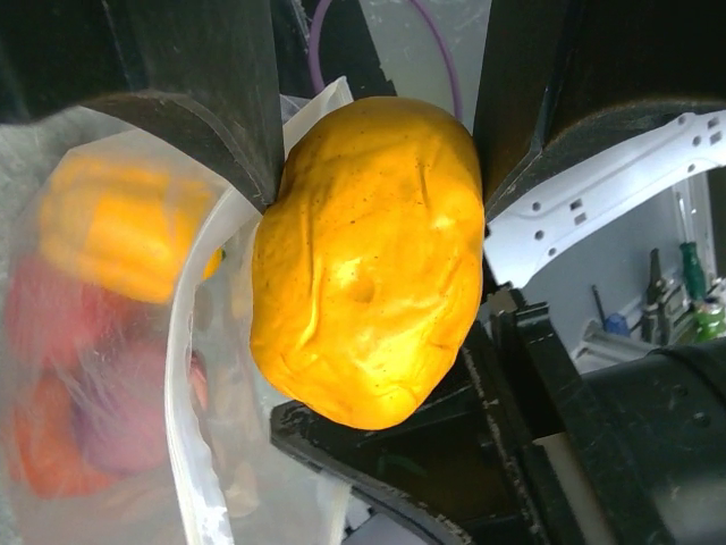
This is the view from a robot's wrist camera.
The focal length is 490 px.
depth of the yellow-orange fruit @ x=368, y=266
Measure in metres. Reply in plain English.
About 0.113 metres.
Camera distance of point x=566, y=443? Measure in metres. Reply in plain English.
The depth is 0.128 metres.
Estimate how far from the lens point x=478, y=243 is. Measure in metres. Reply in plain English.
0.121 metres or so.
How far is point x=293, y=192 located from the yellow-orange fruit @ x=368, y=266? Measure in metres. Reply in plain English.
I get 0.027 metres.
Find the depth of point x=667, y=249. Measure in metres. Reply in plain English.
The depth is 0.677 metres.
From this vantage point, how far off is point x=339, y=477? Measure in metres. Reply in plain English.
It's about 0.166 metres away.
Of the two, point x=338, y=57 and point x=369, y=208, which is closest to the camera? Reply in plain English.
Point x=369, y=208 is nearer the lens.
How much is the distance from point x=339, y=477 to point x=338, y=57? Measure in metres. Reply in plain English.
I get 0.324 metres.
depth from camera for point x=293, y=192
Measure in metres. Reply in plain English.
Its depth is about 0.120 metres.
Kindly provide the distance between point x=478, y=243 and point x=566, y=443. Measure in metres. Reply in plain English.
I'd say 0.057 metres.
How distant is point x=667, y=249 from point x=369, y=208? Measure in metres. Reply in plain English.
Somewhere around 0.701 metres.
